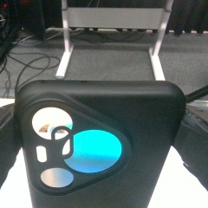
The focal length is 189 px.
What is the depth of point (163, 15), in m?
1.352
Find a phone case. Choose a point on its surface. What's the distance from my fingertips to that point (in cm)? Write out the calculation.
Where the fingertips would meet: at (92, 114), depth ≈ 11.2 cm
Phone case: at (98, 152), depth ≈ 9.0 cm
Ahead = object depth - fingertip depth = 9.0 - 11.2 = -2.2 cm
Right of the fingertips ≈ 0.1 cm
Down from the fingertips ≈ 1.7 cm
Total distance = √(ahead² + right² + down²) = √((-2.2)² + 0.1² + 1.7²) = 2.8 cm
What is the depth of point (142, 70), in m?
1.521
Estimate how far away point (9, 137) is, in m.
0.081
